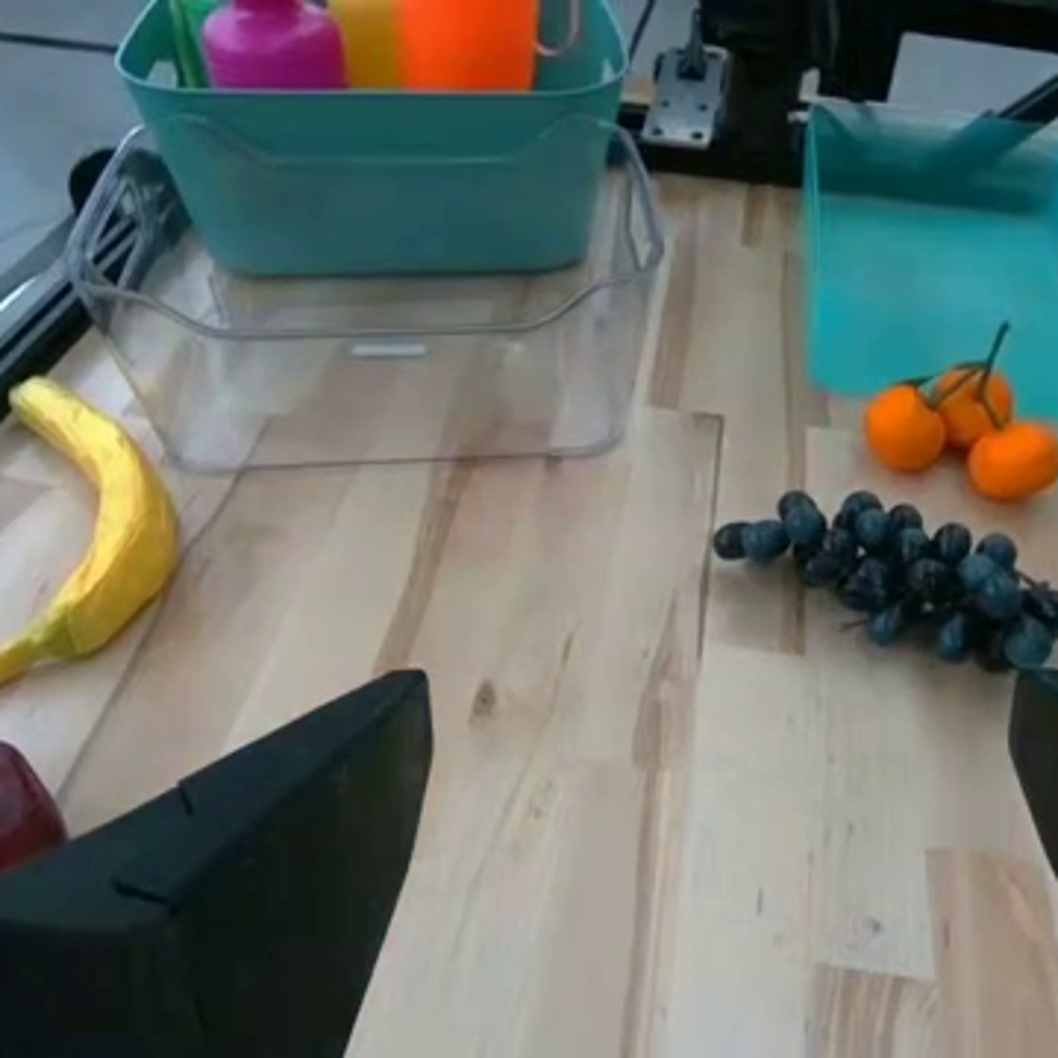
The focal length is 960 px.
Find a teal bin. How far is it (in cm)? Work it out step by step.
Location: (333, 180)
Endpoints: (154, 138), (609, 138)
Size in pixels = 609 - 154 = 455 px
Physical size ≈ 24.4 cm
Depth = focal length · physical size / size in pixels = 960 · 24.4 / 455 = 51.5 cm
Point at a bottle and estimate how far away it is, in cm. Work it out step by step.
Location: (289, 57)
Endpoints: (204, 45), (342, 45)
Size in pixels = 342 - 204 = 138 px
Physical size ≈ 6.9 cm
Depth = focal length · physical size / size in pixels = 960 · 6.9 / 138 = 48.0 cm
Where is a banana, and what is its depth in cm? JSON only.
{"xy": [124, 568], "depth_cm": 38.2}
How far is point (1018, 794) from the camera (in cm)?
36.4
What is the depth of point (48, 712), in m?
0.36
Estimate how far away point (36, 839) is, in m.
0.29
